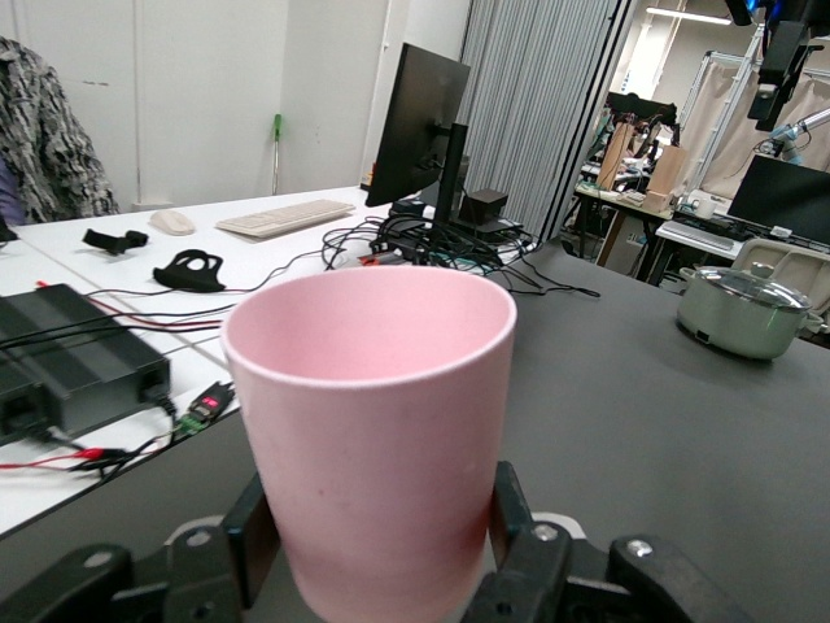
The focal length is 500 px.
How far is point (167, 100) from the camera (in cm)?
213.8
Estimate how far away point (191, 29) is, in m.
2.116
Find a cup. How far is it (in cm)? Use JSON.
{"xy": [367, 403], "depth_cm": 9.0}
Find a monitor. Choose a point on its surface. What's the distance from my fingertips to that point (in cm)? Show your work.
Where the fingertips would meet: pixel (387, 507), depth ~ 16.4 cm
Monitor: pixel (785, 195), depth ~ 241.9 cm
Forward = object depth - fingertip depth = 241.9 - 16.4 = 225.5 cm
Right of the fingertips ~ 178.8 cm
Down from the fingertips ~ -65.3 cm
Straight-line distance = sqrt(forward**2 + right**2 + down**2) = sqrt(225.5**2 + 178.8**2 + (-65.3)**2) = 295.1 cm
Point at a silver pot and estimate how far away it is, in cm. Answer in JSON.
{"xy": [739, 312], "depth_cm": 107.2}
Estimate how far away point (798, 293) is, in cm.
113.2
